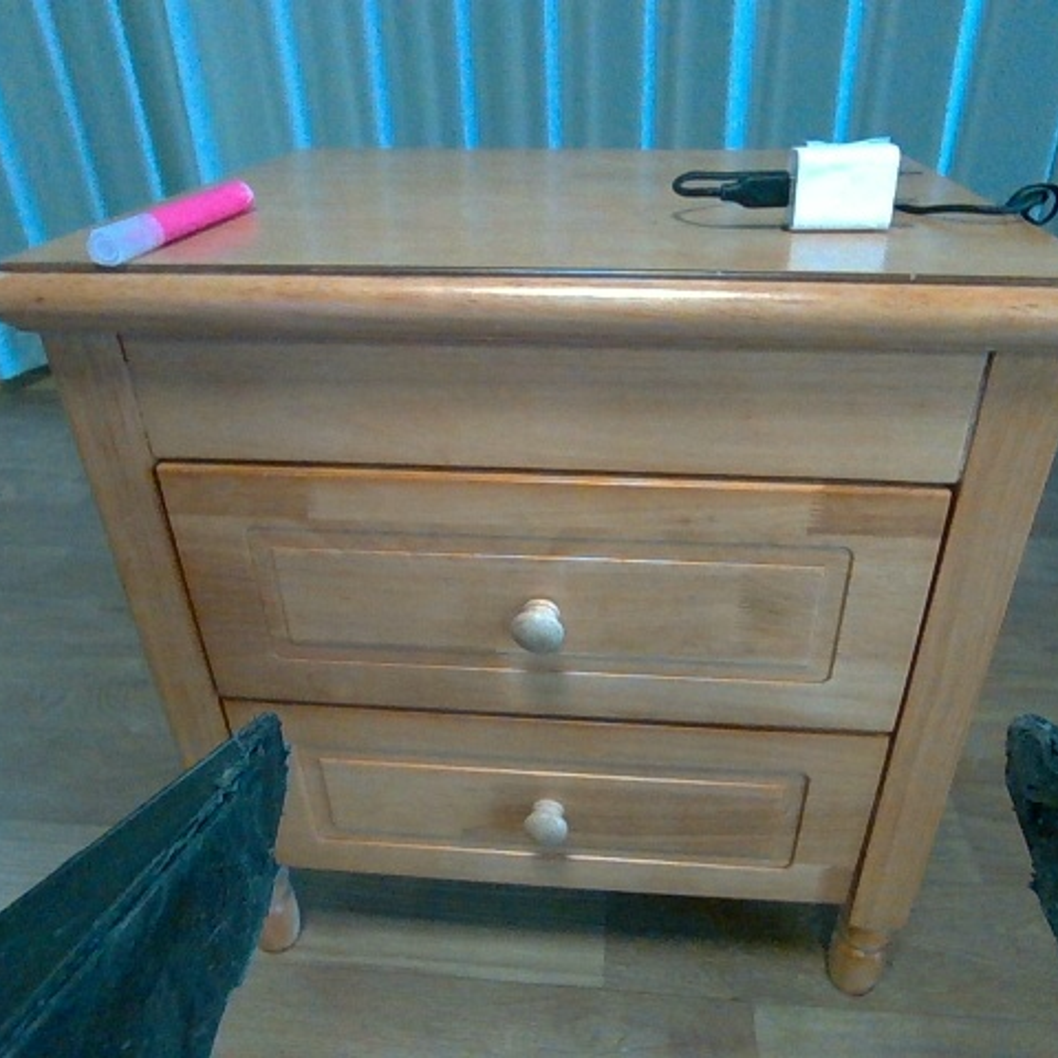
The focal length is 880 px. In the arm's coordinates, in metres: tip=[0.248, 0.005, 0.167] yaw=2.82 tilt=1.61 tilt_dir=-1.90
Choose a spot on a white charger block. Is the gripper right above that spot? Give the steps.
White charger block: at (840, 181)
Where the gripper would land: below the picture
Error right in the picture ≈ 0.124 m
Error up in the picture ≈ 0.356 m
Picture right, in the arm's axes = (cos(yaw), sin(yaw)) = (cos(2.82), sin(2.82)) = (-0.949, 0.316)
Picture up, in the arm's axes = (-sin(yaw), cos(yaw)) = (-0.316, -0.949)
Move = error right · picture right + error up · picture up = 0.124 · (-0.949, 0.316) + 0.356 · (-0.316, -0.949) = (-0.230, -0.299) m
Goal = tip + move = (0.248, 0.005) + (-0.230, -0.299) = (0.018, -0.294) m
Length of the move = √((-0.230)² + (-0.299)²) = 0.377 m
Lined up (within 0.02 m)? 0.377 ≥ 0.02, so no
